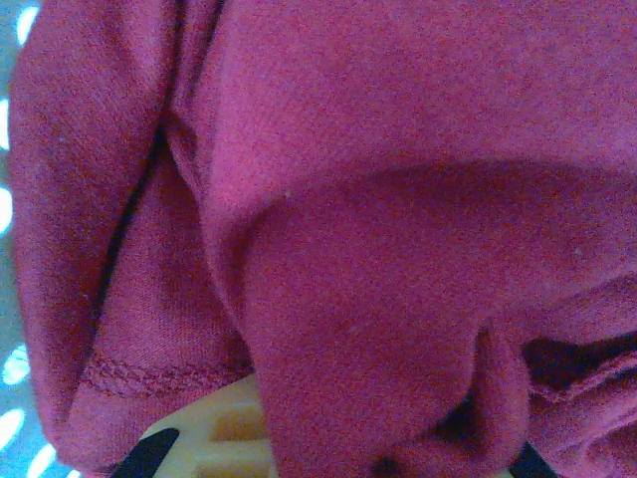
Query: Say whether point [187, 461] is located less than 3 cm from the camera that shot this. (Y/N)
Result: N
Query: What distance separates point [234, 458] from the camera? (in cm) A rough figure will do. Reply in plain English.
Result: 6 cm.
